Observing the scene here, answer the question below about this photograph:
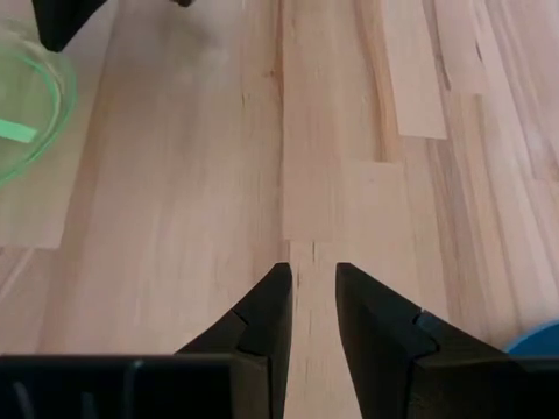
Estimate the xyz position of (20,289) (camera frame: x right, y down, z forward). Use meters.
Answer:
(-0.151, 0.046, 0.218)

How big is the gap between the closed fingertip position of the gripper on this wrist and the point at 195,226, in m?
0.154

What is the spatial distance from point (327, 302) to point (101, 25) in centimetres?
27.8

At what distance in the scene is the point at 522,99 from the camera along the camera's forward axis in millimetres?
332

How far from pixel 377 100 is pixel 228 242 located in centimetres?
17.1

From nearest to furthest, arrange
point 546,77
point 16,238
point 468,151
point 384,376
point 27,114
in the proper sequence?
point 384,376
point 16,238
point 27,114
point 468,151
point 546,77

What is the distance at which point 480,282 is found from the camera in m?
0.258

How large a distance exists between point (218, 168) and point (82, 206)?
0.300 ft

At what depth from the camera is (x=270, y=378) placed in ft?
0.219

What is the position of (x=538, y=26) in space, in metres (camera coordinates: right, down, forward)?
(0.260, -0.184, 0.374)

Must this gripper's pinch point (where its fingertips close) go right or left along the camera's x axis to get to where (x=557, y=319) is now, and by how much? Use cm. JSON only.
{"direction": "right", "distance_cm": 16.8}

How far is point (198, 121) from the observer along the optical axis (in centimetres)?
27.9

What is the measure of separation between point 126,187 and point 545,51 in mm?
401

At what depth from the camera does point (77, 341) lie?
0.212 metres

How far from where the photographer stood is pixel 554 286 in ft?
0.869

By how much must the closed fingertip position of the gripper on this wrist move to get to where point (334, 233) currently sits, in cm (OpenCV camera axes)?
(2.7, -0.3, 14.9)

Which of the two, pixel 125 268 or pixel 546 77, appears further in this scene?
pixel 546 77

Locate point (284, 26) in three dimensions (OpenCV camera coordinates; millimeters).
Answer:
(5, -159, 328)

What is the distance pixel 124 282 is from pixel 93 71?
0.542 ft

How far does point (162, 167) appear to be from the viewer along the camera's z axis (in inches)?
10.27

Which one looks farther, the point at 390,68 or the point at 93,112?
the point at 390,68

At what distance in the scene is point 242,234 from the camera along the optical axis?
9.82 inches

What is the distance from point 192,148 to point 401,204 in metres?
0.156

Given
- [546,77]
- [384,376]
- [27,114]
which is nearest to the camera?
[384,376]

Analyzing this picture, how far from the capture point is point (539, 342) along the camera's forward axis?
0.228m

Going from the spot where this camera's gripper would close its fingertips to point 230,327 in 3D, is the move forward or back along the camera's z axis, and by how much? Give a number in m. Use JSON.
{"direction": "back", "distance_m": 0.042}
